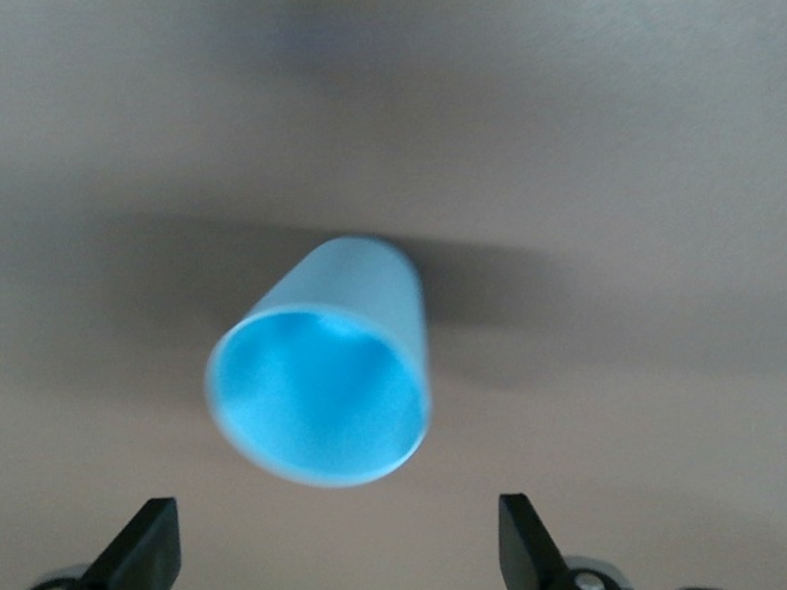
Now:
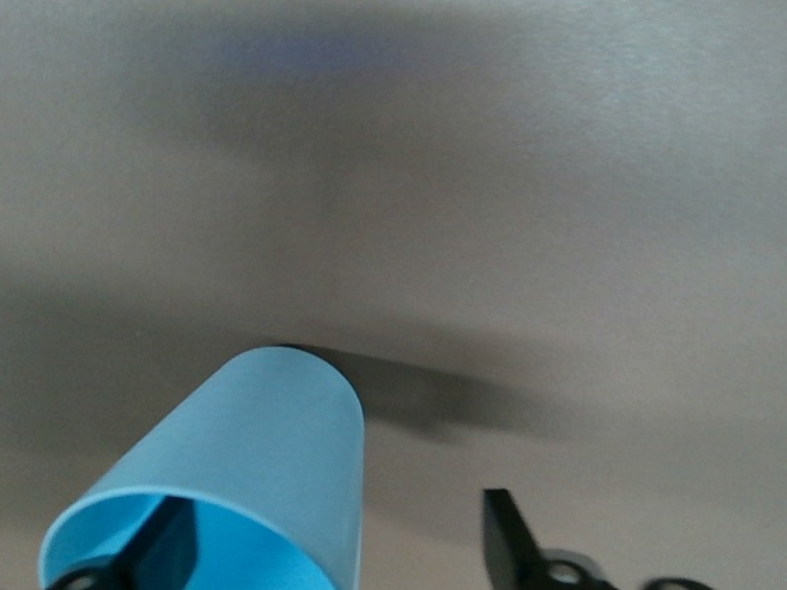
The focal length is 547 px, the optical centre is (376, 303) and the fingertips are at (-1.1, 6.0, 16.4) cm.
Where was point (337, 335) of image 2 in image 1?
[392, 226]
